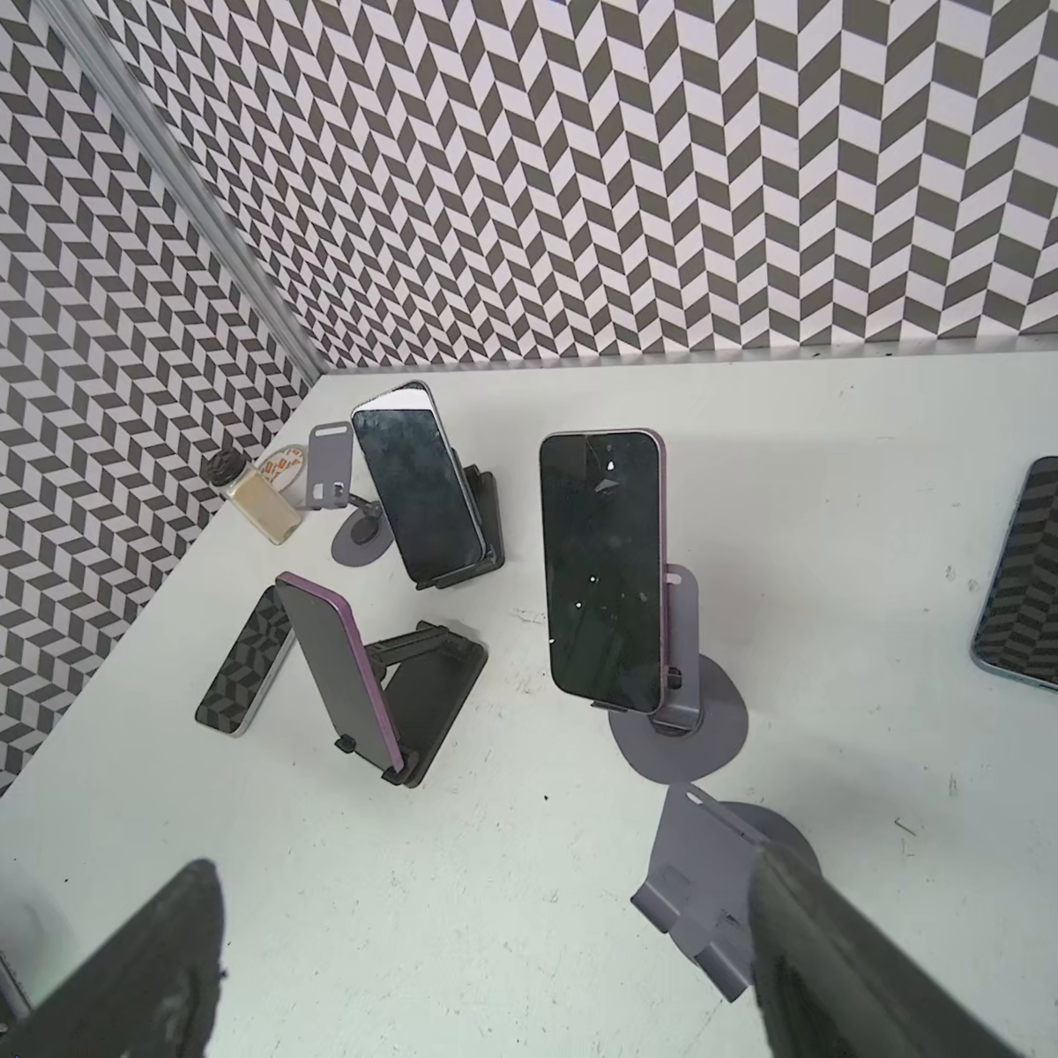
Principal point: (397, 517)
Relative to the camera, what is the 3D location of the dark phone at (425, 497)? Give three values in centimeters along the axes x right, y up, z forward. Answer: (-2.3, 4.3, 47.8)
